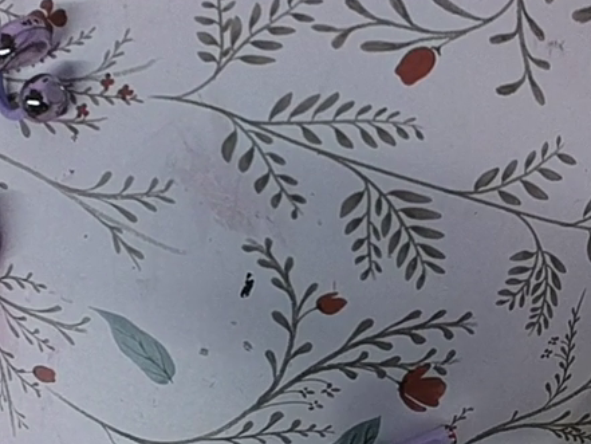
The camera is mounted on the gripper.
**Question:** The spot at pixel (52, 275) is how far from the camera, in centimeters?
**Answer:** The distance from the camera to the spot at pixel (52, 275) comes out to 11 centimeters.

**Question:** Depth of the spot at pixel (410, 4) from the viewer, in centimeters?
**Answer:** Relative to the camera, the spot at pixel (410, 4) sits at a depth of 10 centimeters.

**Question:** What distance separates the spot at pixel (393, 397) from the spot at pixel (52, 275), in centimeters?
**Answer:** The straight-line distance between the spot at pixel (393, 397) and the spot at pixel (52, 275) is 10 centimeters.

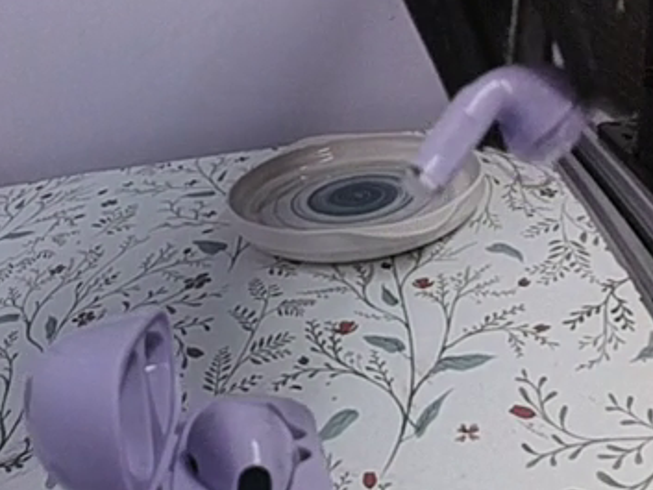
**Question:** The spot at pixel (592, 50) is how far from the camera, in centimeters?
**Answer:** The distance from the camera to the spot at pixel (592, 50) comes out to 8 centimeters.

**Question:** Depth of the spot at pixel (633, 354) from the viewer, in centimeters?
**Answer:** Relative to the camera, the spot at pixel (633, 354) sits at a depth of 27 centimeters.

**Question:** What distance separates the spot at pixel (592, 50) from the spot at pixel (633, 354), in centimeters?
**Answer:** The straight-line distance between the spot at pixel (592, 50) and the spot at pixel (633, 354) is 23 centimeters.

